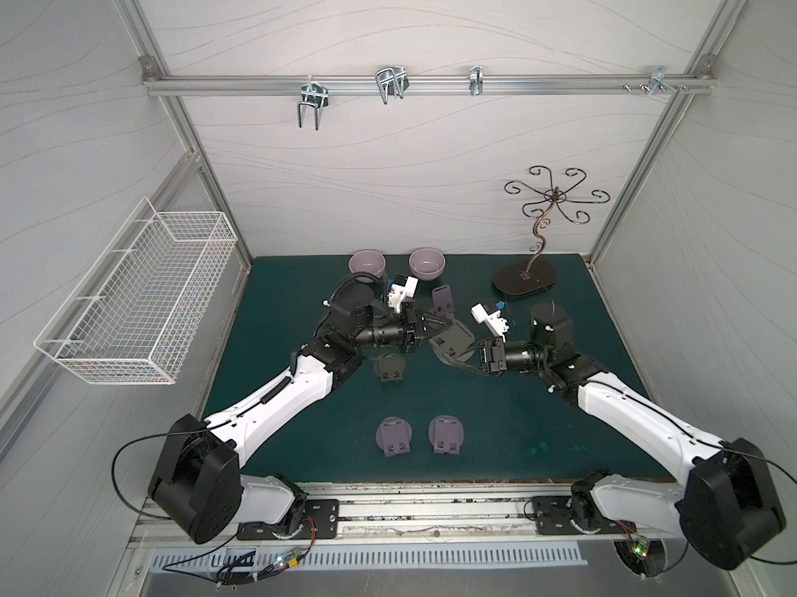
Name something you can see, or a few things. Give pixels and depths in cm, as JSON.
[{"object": "brown metal jewelry stand", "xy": [524, 278], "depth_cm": 116.8}]
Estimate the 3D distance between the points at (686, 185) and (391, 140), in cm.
73.2
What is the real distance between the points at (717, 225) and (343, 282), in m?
0.807
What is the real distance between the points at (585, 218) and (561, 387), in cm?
45.9
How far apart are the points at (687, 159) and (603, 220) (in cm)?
30.9
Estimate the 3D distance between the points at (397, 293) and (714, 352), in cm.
70.1
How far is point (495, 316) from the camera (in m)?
0.717
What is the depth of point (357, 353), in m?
0.608
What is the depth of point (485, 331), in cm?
74.1
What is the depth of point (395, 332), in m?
0.649
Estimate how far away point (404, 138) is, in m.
0.946
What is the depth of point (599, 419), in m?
0.572
